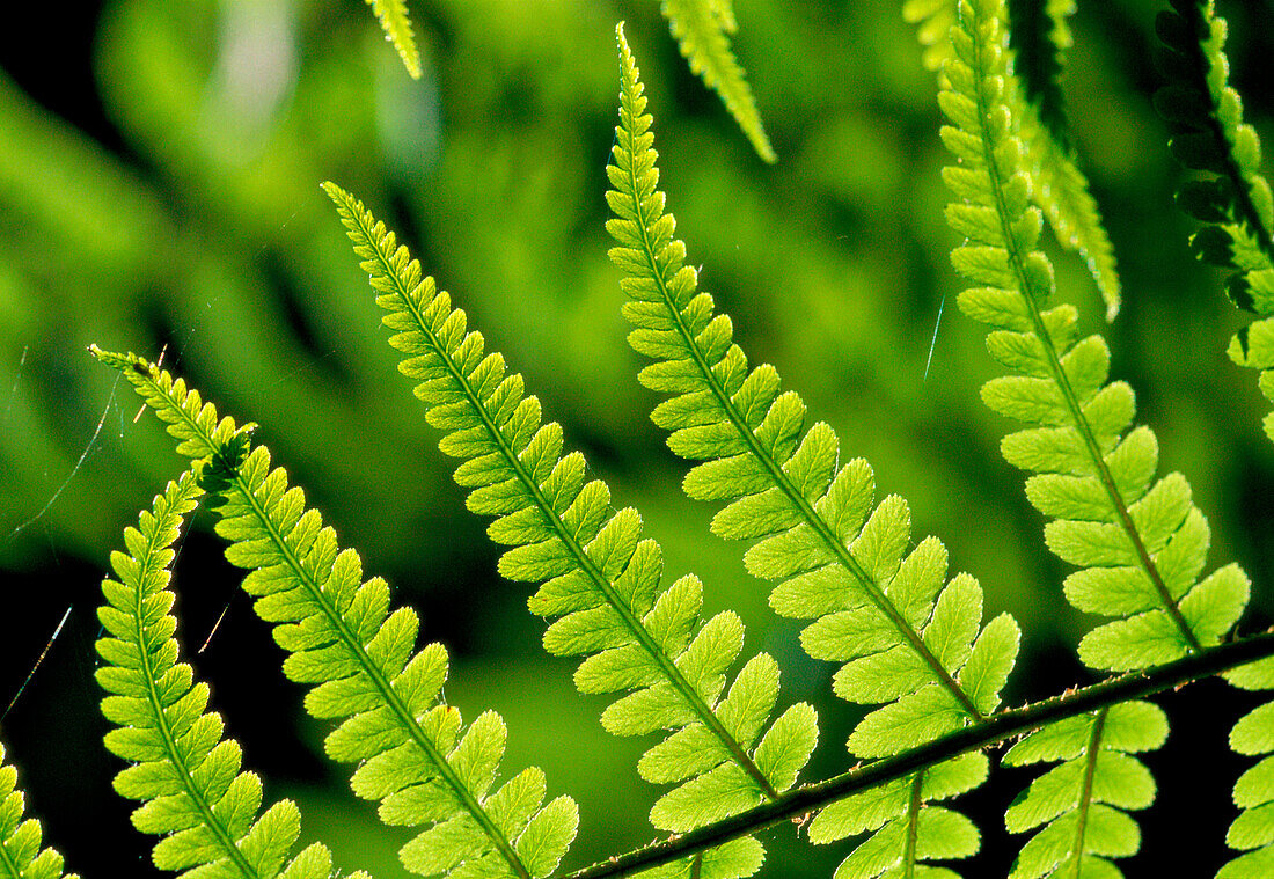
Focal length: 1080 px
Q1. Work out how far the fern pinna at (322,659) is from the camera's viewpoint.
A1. approx. 129 millimeters

